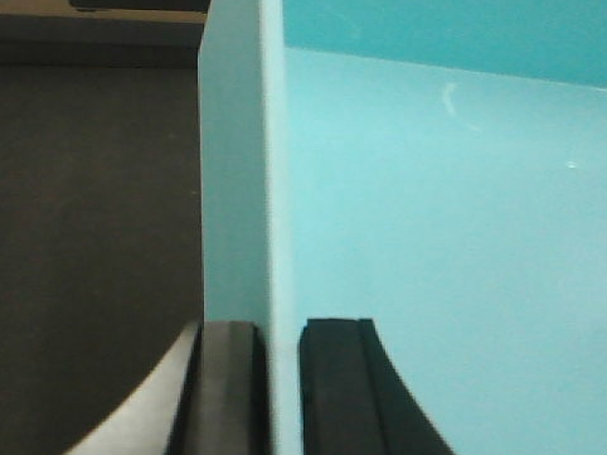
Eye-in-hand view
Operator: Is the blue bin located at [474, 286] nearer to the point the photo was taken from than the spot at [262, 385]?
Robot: Nope.
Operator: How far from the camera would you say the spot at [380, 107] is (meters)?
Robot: About 0.246 m.
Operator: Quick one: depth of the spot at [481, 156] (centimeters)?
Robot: About 25.2 cm.
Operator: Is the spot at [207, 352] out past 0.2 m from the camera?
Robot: Nope.
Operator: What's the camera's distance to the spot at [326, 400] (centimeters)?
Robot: About 8.7 cm.
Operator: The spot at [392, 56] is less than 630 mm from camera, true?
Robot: Yep.
